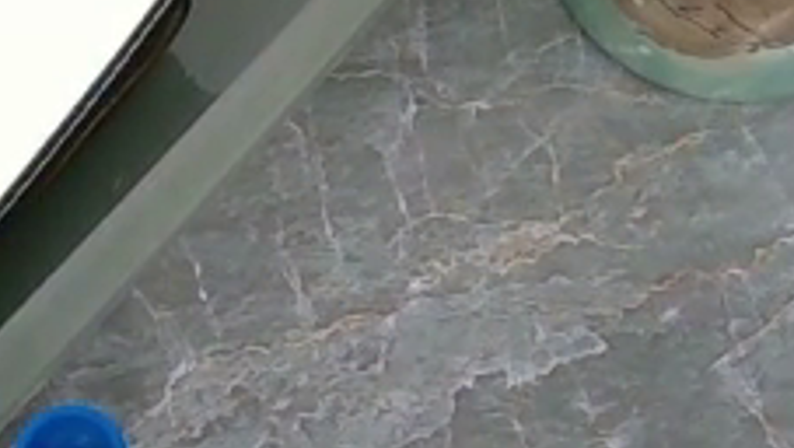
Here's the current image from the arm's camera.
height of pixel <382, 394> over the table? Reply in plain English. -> It's 0.0 cm up.
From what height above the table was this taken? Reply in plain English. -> The camera is at 24.4 cm.
